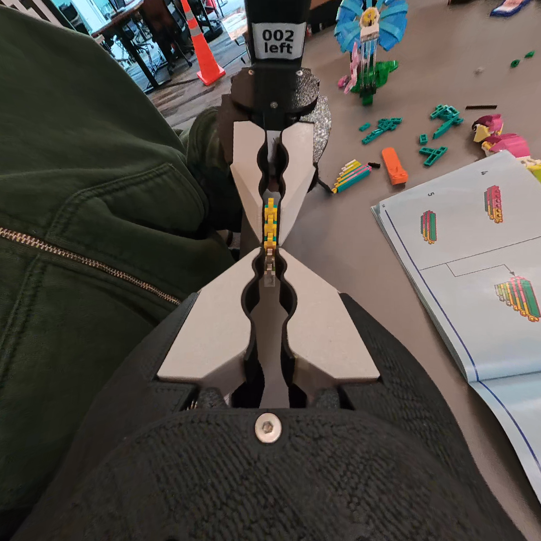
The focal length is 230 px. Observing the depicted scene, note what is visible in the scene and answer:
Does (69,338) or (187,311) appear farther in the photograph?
(69,338)

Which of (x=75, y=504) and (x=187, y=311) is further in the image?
(x=187, y=311)

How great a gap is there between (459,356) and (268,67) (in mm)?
280

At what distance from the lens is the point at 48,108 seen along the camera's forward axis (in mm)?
191

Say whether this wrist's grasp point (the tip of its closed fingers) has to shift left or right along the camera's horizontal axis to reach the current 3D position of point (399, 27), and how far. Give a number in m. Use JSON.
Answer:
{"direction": "right", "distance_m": 0.202}

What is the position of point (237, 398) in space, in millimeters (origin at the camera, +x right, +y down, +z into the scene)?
(-32, 121, 215)

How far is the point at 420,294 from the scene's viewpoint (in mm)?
210

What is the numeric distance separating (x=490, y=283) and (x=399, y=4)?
44.9cm

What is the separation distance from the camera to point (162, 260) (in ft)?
0.694

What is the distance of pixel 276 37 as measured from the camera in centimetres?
17.2

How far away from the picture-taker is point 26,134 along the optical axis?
0.173 meters

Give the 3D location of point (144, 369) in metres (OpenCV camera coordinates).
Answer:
(-0.037, 0.029, 0.067)

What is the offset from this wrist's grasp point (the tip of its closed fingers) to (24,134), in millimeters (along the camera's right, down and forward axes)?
(-187, -90, 20)

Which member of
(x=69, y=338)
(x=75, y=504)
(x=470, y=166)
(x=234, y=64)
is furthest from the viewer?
(x=234, y=64)

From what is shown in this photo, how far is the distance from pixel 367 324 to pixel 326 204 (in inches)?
9.98

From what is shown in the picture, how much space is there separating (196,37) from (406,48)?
10.362ft

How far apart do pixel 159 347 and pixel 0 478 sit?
14.3cm

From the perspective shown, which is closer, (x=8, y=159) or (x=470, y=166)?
(x=8, y=159)

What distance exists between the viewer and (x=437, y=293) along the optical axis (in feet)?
0.665

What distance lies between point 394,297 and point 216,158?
24.4cm

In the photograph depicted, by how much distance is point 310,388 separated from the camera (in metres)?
0.071

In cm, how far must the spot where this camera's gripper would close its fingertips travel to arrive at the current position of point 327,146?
29.7

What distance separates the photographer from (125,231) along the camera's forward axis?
0.185m

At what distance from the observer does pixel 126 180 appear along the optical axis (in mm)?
200

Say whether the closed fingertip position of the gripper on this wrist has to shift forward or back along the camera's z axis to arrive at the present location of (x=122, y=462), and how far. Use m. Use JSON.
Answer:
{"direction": "back", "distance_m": 0.108}

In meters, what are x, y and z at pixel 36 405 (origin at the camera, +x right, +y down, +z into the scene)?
(-0.135, 0.078, 0.131)

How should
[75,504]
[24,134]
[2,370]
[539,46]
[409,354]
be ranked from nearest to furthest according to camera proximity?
[75,504] < [409,354] < [2,370] < [24,134] < [539,46]
